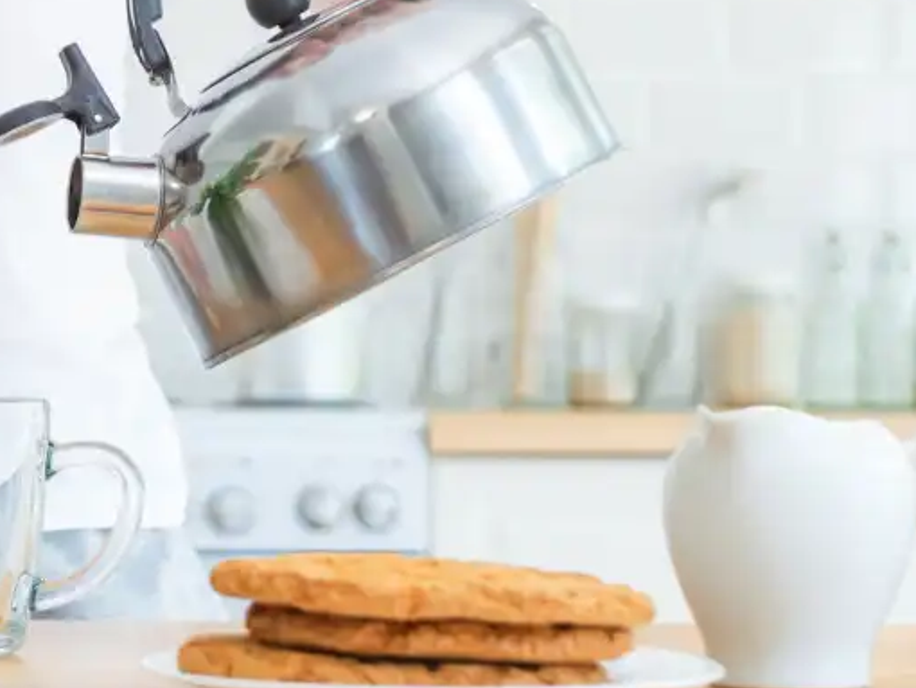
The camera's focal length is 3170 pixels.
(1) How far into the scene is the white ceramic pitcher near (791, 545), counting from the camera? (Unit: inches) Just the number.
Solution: 47.4
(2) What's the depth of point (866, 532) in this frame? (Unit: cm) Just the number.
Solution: 120.1
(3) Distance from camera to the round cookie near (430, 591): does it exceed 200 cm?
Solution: No.
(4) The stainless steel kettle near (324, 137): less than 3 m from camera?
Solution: Yes.
